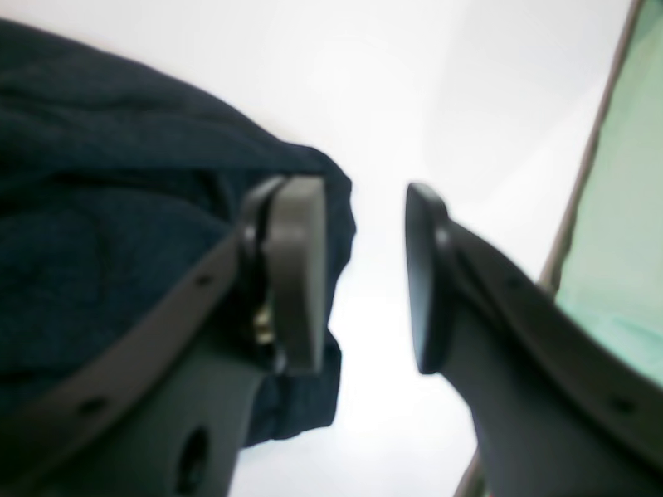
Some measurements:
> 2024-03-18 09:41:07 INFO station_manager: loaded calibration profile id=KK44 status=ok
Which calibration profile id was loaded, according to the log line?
KK44
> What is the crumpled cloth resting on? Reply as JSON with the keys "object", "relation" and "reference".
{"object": "cloth", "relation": "on", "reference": "white surface"}
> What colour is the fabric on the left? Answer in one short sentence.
The fabric is a very dark navy blue.
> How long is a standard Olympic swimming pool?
50 metres
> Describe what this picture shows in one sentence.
Two blurry gripper fingers reach in over a pale surface with a folded, rumpled piece of fabric on the left and part of a see-through panel with a brown edge on the right.
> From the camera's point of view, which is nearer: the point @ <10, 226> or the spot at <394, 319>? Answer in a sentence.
Comparing how far the point @ <10, 226> and the spot at <394, 319> are from the camera, the nearer is the point @ <10, 226>.
